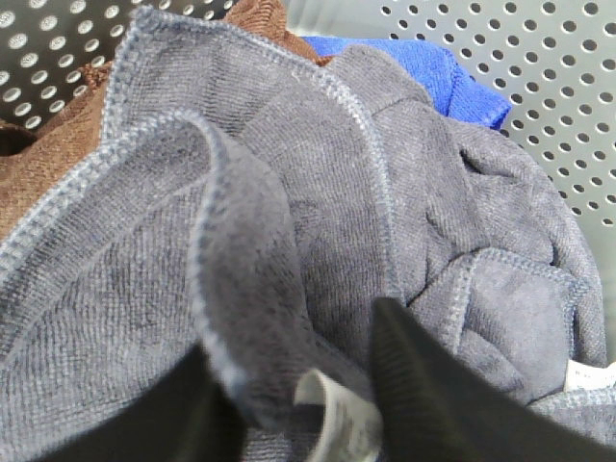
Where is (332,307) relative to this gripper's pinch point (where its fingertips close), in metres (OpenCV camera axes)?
(0.009, 0.003, 0.048)

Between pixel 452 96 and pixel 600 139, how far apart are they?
0.063 metres

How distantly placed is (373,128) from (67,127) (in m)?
0.102

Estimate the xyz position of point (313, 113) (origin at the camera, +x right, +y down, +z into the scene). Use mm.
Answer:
(2, -32, 155)

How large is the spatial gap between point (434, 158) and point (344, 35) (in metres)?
0.102

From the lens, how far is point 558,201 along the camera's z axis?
214 millimetres

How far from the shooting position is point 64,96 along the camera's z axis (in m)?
0.175

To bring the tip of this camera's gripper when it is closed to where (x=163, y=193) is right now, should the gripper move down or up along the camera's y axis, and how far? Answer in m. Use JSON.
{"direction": "up", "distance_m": 0.036}

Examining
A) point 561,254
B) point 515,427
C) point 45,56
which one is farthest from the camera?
point 561,254

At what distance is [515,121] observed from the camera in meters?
0.229

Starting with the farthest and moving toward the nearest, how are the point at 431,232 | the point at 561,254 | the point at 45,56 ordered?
the point at 561,254 → the point at 431,232 → the point at 45,56

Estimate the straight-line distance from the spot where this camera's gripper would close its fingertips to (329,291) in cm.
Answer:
4.9

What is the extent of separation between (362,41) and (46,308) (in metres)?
0.178

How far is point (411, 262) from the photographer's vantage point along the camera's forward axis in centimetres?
17.7

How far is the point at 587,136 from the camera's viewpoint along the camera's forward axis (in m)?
0.207

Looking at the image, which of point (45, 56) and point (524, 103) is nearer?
point (45, 56)

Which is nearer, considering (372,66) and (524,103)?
(372,66)

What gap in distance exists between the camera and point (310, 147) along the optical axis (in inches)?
6.15

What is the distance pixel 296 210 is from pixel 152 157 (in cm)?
5.7

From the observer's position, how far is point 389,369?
0.101m

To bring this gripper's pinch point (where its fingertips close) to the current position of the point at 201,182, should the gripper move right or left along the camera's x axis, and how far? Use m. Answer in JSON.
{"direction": "left", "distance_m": 0.029}

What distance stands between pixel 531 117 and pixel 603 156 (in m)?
0.034

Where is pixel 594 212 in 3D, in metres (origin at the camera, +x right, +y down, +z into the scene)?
(0.136, 0.001, 0.226)

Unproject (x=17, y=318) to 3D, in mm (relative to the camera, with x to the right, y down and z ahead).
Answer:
(-79, 30, 131)

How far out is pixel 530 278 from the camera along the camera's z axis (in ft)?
0.641

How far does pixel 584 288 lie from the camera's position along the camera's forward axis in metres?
0.199

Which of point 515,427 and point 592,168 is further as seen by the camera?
point 592,168
